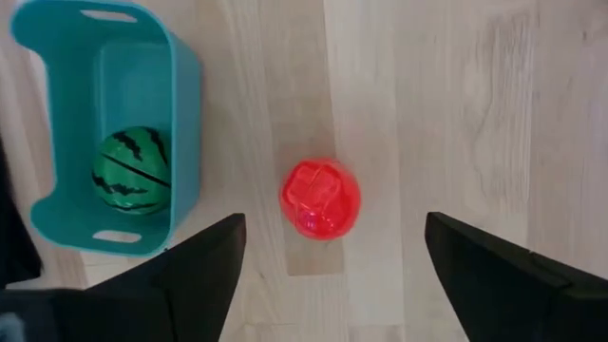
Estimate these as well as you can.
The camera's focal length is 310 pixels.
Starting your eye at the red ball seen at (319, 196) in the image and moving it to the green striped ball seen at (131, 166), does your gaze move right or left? Left
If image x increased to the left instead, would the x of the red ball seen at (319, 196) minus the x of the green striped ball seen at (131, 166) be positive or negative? Negative
